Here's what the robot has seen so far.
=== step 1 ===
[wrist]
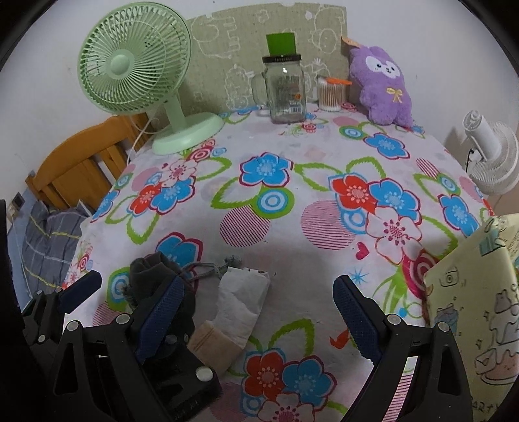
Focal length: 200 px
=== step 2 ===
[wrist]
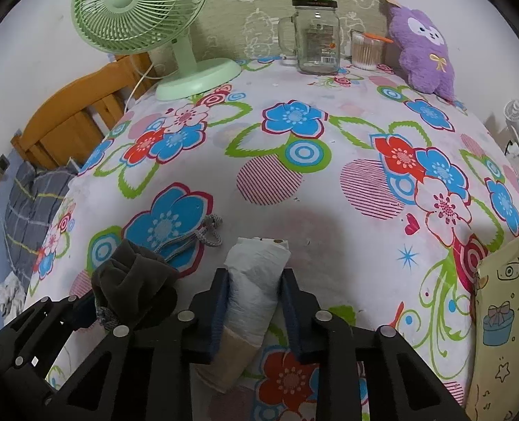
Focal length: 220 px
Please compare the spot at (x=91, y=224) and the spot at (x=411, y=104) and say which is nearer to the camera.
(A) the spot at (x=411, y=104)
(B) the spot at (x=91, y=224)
(B)
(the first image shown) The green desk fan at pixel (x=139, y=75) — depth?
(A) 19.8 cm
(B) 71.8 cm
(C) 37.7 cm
(A)
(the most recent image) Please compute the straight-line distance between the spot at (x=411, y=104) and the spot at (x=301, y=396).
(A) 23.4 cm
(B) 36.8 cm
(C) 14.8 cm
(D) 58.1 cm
(B)
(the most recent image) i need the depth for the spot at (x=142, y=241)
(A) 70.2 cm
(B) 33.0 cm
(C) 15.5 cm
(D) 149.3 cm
(C)
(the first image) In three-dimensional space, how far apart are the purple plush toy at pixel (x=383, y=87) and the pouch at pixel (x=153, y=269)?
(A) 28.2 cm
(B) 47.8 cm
(B)
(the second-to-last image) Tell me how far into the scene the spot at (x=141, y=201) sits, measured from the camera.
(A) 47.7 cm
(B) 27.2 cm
(B)
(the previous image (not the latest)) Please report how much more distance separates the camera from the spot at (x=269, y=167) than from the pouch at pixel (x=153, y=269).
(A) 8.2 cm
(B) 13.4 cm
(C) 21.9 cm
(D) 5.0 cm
(B)
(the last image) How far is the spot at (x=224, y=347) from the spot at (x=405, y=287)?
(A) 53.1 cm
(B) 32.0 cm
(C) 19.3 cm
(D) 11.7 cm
(D)
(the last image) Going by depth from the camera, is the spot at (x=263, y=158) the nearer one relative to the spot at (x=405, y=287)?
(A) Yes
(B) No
(B)
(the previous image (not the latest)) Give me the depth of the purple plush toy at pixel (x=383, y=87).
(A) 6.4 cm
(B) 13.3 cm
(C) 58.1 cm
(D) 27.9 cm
(D)
